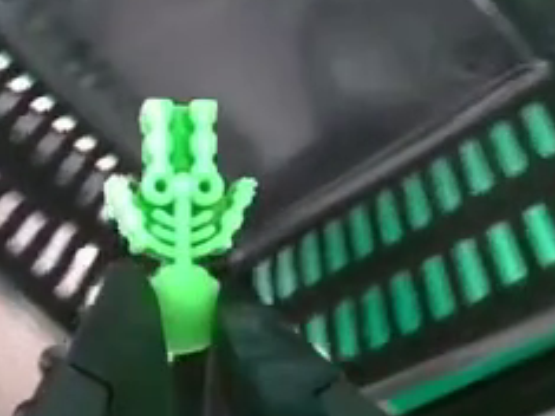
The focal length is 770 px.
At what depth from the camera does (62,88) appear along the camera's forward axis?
7.10 inches

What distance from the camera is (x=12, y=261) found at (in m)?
0.157

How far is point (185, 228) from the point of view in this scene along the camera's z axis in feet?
0.363

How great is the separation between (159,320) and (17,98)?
10.4 centimetres

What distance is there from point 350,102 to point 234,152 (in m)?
0.030

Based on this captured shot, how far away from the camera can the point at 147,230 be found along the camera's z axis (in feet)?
0.363

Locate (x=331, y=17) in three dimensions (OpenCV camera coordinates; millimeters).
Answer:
(11, -40, 168)

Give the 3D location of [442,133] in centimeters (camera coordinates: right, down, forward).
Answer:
(3.5, -1.6, 17.9)

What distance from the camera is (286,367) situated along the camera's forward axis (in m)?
0.079

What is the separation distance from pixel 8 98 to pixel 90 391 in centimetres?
12.0

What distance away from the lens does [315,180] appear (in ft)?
0.627

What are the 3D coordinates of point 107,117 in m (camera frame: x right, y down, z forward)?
(-0.042, -0.022, 0.184)

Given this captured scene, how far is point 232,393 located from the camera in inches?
3.01

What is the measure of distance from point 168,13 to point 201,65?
0.014m

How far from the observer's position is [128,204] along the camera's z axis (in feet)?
0.364

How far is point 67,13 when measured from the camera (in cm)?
17.0
